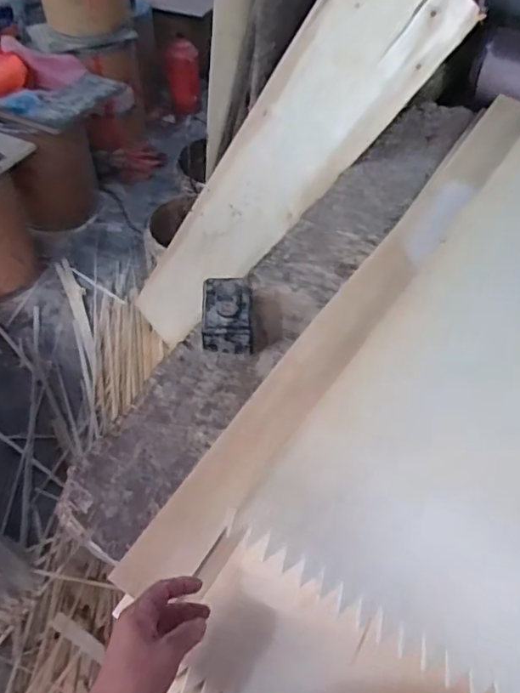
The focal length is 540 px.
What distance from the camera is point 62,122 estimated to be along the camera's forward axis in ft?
6.635

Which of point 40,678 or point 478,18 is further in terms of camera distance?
point 40,678

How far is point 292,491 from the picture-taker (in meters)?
0.547

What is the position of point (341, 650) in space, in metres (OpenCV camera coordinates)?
(0.076, 0.279, 0.499)

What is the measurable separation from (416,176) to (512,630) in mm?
872

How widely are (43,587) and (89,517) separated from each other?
2.701 ft

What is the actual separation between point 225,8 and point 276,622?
118.5cm

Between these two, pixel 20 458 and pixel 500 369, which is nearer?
pixel 500 369

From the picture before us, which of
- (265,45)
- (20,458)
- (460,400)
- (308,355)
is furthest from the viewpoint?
(20,458)

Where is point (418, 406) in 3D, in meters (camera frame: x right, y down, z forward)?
(0.182, 0.068, 0.626)

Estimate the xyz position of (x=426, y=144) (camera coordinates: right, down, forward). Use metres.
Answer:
(0.358, -0.436, 1.173)

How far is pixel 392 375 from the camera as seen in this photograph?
0.651 m

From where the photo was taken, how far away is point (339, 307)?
2.688ft

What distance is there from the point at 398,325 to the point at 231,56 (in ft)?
2.899

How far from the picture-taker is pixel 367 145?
1108 millimetres

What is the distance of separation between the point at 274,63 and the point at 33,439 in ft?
3.929

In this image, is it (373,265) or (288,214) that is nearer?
(373,265)

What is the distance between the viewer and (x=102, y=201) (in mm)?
2329

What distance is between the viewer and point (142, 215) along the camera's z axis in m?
2.341

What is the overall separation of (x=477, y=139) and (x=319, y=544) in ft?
3.191

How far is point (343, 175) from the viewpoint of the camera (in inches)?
43.51

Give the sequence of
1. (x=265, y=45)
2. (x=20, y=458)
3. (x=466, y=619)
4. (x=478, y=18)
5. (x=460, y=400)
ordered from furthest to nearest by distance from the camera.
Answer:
(x=20, y=458) > (x=265, y=45) > (x=478, y=18) > (x=460, y=400) > (x=466, y=619)

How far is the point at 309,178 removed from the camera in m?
1.285
